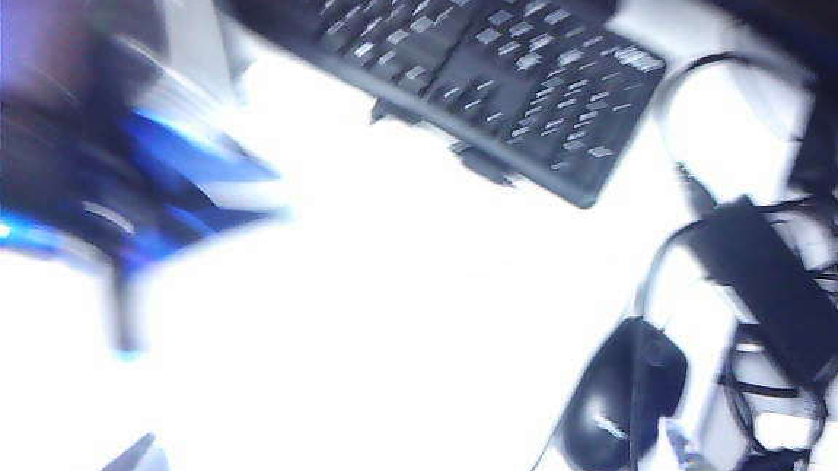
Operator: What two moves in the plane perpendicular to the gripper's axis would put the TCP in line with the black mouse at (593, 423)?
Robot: right 3.1 inches; down 10.1 inches
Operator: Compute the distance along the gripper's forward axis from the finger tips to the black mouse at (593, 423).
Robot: 8.2 inches
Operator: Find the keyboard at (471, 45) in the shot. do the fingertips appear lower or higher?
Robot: lower
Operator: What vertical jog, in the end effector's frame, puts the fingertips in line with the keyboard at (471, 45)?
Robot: down 3.9 inches
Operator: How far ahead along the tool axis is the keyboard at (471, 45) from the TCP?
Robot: 17.3 inches
